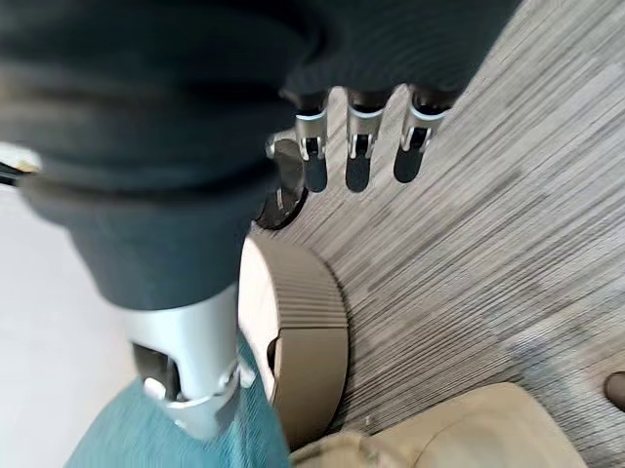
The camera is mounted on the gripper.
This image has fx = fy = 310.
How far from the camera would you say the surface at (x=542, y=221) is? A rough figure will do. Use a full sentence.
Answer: Seen from the camera, the surface at (x=542, y=221) lies at a depth of 56 cm.
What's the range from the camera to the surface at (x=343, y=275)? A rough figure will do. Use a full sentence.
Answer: The camera is separated from the surface at (x=343, y=275) by 83 cm.
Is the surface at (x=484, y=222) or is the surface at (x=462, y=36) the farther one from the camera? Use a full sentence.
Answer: Between the surface at (x=462, y=36) and the surface at (x=484, y=222), the one that lies farther from the camera is the surface at (x=484, y=222).
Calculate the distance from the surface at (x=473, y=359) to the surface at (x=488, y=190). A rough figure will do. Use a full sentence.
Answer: Between the surface at (x=473, y=359) and the surface at (x=488, y=190), the distance is 33 cm.
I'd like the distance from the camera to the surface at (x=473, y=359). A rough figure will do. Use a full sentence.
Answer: The surface at (x=473, y=359) has a depth from the camera of 59 cm.
